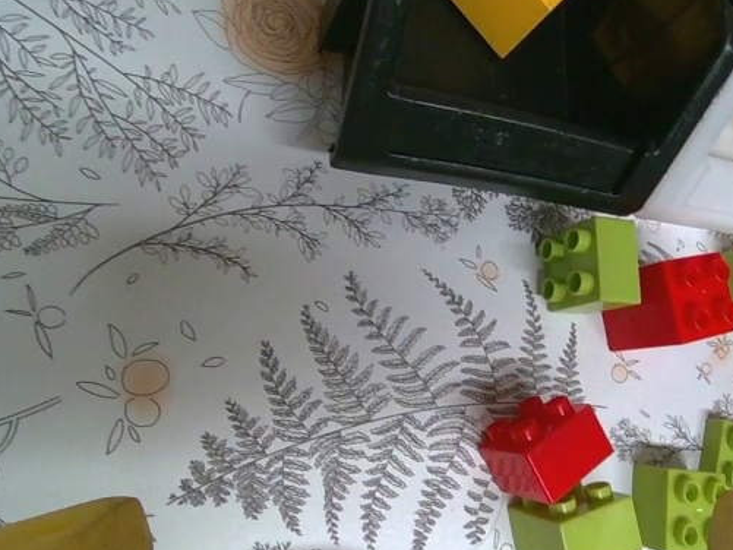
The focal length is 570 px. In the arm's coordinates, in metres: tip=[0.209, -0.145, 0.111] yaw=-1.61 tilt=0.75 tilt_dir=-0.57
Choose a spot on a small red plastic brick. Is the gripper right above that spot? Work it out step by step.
Small red plastic brick: at (540, 452)
Going straight down, the gripper lands at: (296, 468)
Offset right in the picture ≈ 0.071 m
Offset up in the picture ≈ 0.004 m
Picture right, in the arm's axes = (cos(yaw), sin(yaw)) = (cos(-1.61), sin(-1.61)) = (-0.039, -0.999)
Picture up, in the arm's axes = (-sin(yaw), cos(yaw)) = (0.999, -0.039)
Move = offset right × picture right + offset up × picture up = 0.071 × (-0.039, -0.999) + 0.004 × (0.999, -0.039) = (0.001, -0.071) m
Goal = tip + move = (0.209, -0.145) + (0.001, -0.071) = (0.210, -0.216) m
Length of the move = √(0.001² + (-0.071)²) = 0.071 m
Lined up (within 0.02 m)? 0.071 ≥ 0.02, so no
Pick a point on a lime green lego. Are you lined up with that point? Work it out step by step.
Lime green lego: at (593, 274)
Going straight down, the gripper lands at: (296, 468)
Offset right in the picture ≈ 0.099 m
Offset up in the picture ≈ 0.065 m
Picture right, in the arm's axes = (cos(yaw), sin(yaw)) = (cos(-1.61), sin(-1.61)) = (-0.039, -0.999)
Picture up, in the arm's axes = (-sin(yaw), cos(yaw)) = (0.999, -0.039)
Move = offset right × picture right + offset up × picture up = 0.099 × (-0.039, -0.999) + 0.065 × (0.999, -0.039) = (0.061, -0.101) m
Goal = tip + move = (0.209, -0.145) + (0.061, -0.101) = (0.270, -0.246) m
Length of the move = √(0.061² + (-0.101)²) = 0.118 m
Lined up (within 0.02 m)? 0.118 ≥ 0.02, so no
